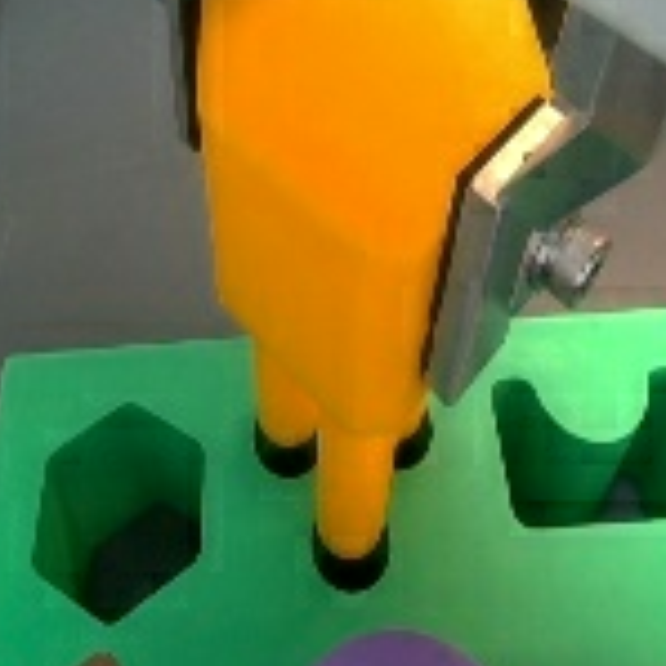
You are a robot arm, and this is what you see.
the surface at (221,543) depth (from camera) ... 19.3 centimeters
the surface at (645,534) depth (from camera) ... 19.6 centimeters
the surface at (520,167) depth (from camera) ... 10.3 centimeters
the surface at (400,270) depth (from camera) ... 11.2 centimeters
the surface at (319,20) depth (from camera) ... 13.8 centimeters
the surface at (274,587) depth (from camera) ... 18.7 centimeters
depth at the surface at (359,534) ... 17.6 centimeters
